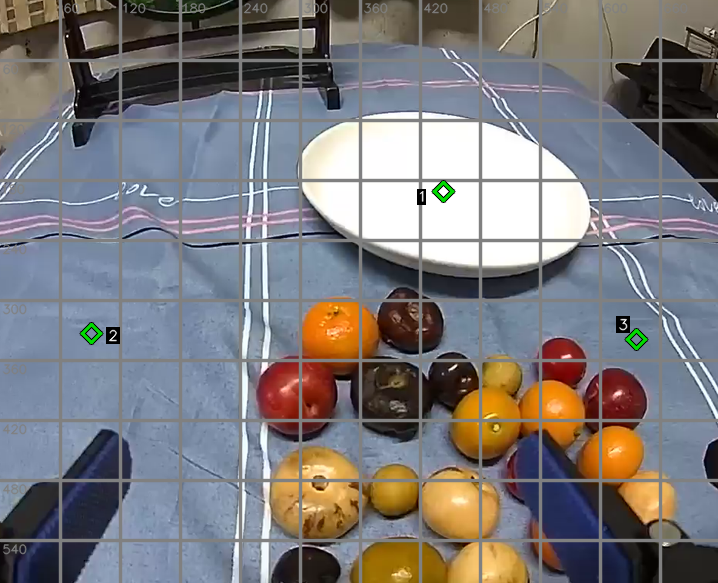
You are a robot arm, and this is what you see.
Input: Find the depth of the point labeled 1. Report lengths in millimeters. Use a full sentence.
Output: From the viewpoint of this photo, the point labeled 1 is 422 mm away.
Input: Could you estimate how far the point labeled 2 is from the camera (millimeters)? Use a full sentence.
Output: The point labeled 2 lies at roughly 287 mm from the camera.
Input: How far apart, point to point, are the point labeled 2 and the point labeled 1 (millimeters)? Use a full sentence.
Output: The direct distance between the point labeled 2 and the point labeled 1 works out to 318 mm.
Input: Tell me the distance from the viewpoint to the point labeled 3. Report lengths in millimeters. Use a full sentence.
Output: Measured from the camera, the point labeled 3 is 301 mm away.
